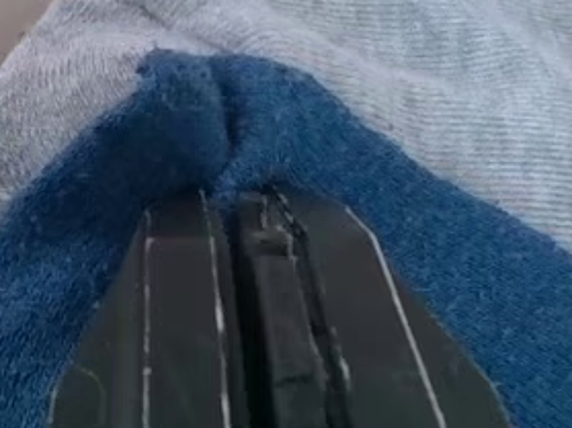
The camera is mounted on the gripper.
[INFO] the point at x=556, y=330 depth: 111mm.
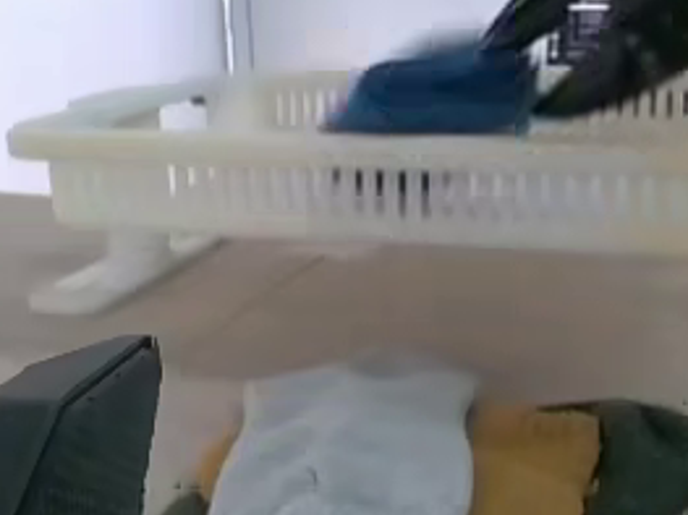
[INFO] the basket at x=451, y=186 depth: 411mm.
